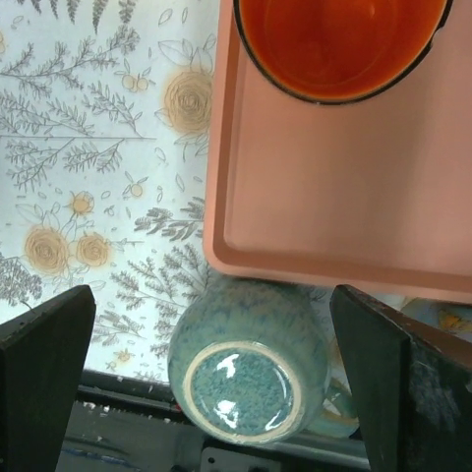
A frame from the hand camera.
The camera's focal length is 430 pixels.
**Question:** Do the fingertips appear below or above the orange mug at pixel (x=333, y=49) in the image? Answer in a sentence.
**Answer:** In the image, the fingertips are below the orange mug at pixel (x=333, y=49).

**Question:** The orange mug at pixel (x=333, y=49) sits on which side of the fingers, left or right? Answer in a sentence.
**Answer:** With respect to the fingers, the orange mug at pixel (x=333, y=49) is located on the right.

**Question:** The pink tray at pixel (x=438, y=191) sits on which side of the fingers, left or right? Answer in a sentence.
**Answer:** With respect to the fingers, the pink tray at pixel (x=438, y=191) is located on the right.

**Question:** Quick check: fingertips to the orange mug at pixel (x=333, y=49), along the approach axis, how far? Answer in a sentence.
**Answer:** The gripper's remaining advance to be level with the orange mug at pixel (x=333, y=49) is 16.7cm.

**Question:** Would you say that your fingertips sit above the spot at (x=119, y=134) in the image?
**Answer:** No.

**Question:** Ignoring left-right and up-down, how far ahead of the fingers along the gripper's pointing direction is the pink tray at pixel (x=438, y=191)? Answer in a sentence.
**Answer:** The gripper's remaining advance to be level with the pink tray at pixel (x=438, y=191) is 11.2cm.

